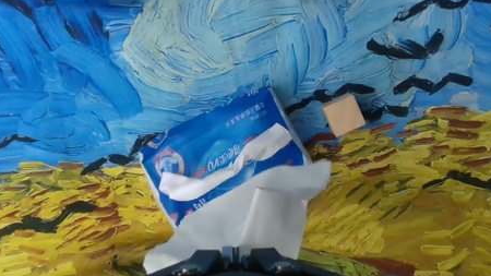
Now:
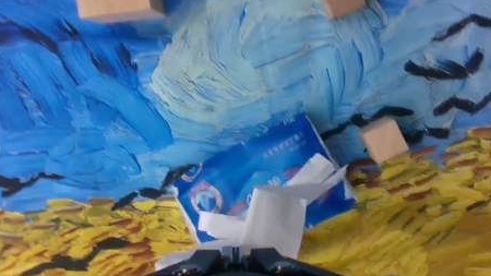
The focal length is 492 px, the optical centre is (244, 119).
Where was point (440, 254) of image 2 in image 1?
[396, 230]
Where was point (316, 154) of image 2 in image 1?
[276, 124]
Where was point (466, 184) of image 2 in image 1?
[423, 162]
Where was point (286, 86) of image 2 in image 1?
[253, 60]
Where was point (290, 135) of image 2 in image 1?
[252, 105]
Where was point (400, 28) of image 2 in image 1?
[364, 7]
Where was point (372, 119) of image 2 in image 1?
[335, 95]
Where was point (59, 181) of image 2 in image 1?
[31, 144]
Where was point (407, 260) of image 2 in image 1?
[364, 234]
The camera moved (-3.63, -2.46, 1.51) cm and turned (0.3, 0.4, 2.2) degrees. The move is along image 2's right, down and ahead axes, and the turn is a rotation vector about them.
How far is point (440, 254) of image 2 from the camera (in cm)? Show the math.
Match in image 1: (396, 230)
Lens distortion: small
Without the rotation = (396, 230) rotated by (-0.3, -0.4, -2.2) degrees = (397, 227)
Parallax in x = 397 - 440 = -43 px
Pixels from centre = 397 - 244 = 153 px
Depth = (focal length × move right - pixels from centre × move ahead) / parallax = (492 × (-3.63) - 153 × 1.51) / (-43) = (-1785.96 - 231.03) / (-43) = -2016.99 / (-43) = 46.9 cm
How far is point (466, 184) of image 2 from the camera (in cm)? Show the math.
Match in image 1: (423, 162)
Lens distortion: small
Without the rotation = (423, 162) rotated by (-0.3, -0.4, -2.2) degrees = (421, 158)
Parallax in x = 421 - 466 = -45 px
Pixels from centre = 421 - 244 = 177 px
Depth = (focal length × move right - pixels from centre × move ahead) / parallax = (492 × (-3.63) - 177 × 1.51) / (-45) = (-1785.96 - 267.27) / (-45) = -2053.23 / (-45) = 45.6 cm
